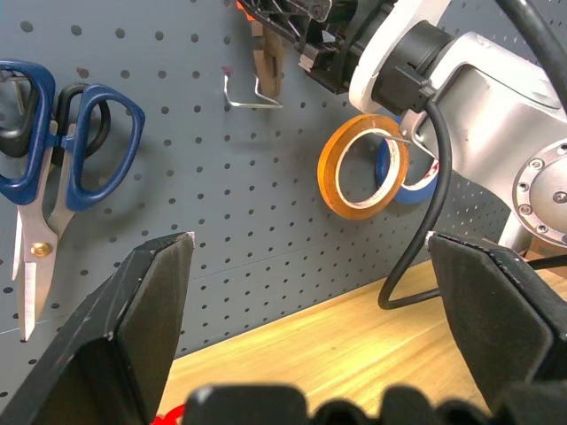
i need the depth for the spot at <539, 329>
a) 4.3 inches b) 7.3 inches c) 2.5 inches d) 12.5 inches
c
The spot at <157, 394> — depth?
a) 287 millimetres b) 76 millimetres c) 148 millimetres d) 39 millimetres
b
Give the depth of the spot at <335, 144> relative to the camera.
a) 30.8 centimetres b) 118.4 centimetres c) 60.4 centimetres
a
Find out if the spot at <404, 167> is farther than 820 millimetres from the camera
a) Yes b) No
b
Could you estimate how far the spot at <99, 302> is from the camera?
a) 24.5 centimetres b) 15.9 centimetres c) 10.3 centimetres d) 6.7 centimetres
d
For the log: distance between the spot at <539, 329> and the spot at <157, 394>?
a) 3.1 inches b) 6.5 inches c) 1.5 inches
a
